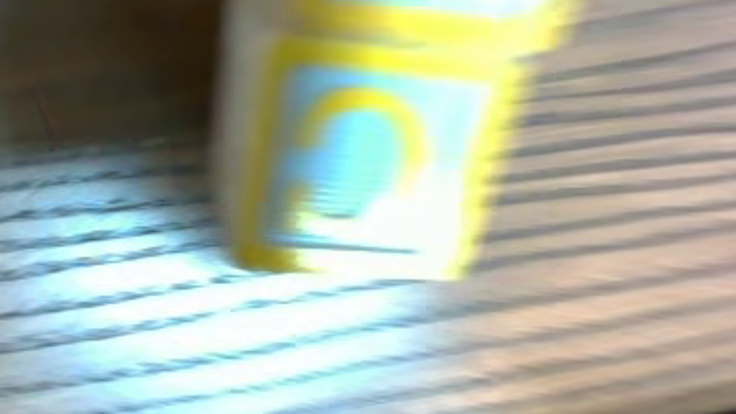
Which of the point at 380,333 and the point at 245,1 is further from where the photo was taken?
the point at 380,333

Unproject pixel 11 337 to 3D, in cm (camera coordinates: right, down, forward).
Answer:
(-6.2, 2.3, 10.8)

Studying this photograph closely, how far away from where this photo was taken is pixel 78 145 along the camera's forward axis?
9.6 centimetres

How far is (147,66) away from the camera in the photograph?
3.67 inches

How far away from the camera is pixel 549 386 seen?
147mm

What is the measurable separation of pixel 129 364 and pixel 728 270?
0.121 meters

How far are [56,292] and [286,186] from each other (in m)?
0.055

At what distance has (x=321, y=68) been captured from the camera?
0.230ft

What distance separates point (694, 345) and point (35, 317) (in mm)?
136

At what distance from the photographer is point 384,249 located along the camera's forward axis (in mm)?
82

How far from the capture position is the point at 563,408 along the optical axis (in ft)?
0.497

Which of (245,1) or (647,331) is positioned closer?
(245,1)

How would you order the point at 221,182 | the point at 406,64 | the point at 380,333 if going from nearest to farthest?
the point at 406,64 < the point at 221,182 < the point at 380,333

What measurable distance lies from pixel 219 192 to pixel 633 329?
9.3cm

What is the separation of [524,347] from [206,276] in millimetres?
68

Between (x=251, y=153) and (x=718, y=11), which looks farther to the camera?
(x=718, y=11)

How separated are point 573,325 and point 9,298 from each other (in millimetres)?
108

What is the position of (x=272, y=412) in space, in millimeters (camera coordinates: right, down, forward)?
(-20, 42, 131)

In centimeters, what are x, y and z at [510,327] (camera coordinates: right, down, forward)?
(2.8, 2.4, 13.6)

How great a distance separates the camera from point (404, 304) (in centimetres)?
12.6

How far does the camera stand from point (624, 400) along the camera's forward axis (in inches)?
6.12

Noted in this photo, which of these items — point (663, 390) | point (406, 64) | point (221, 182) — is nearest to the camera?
point (406, 64)

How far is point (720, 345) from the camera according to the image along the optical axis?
15.4 cm
